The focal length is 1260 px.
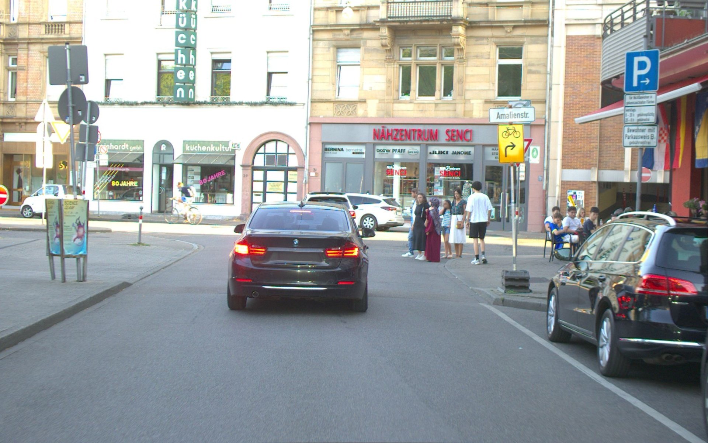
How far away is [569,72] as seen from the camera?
51346 mm

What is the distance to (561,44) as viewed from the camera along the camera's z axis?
169ft

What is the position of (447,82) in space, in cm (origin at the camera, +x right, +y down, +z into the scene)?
(450, -627, 5933)

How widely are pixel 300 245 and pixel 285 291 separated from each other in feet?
1.93

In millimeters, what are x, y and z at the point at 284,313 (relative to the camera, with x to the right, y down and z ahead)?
(-828, 1179, 15615)

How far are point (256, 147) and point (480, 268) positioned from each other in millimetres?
30491

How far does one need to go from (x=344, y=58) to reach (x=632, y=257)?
4519cm

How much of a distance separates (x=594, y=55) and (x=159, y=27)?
20.3 metres

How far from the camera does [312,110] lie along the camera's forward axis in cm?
5575

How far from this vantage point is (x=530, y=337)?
47.7ft

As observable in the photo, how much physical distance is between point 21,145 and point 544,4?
2648 centimetres

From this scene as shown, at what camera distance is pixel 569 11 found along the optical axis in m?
51.3

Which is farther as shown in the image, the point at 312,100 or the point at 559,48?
the point at 312,100

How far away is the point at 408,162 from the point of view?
5421cm

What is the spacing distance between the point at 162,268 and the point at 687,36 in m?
10.8

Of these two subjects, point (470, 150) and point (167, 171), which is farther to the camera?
point (167, 171)

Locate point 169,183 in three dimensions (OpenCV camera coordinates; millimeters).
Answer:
(-8518, -1538, 58974)

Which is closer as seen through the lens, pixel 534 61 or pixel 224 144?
pixel 534 61

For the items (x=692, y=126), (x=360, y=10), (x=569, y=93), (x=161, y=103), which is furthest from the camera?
(x=161, y=103)

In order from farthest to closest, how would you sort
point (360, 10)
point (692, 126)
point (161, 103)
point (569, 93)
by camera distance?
point (161, 103) > point (360, 10) > point (569, 93) > point (692, 126)

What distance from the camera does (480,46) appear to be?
52.7 meters

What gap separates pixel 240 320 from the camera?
15103 millimetres

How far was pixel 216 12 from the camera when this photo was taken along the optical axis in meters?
57.5
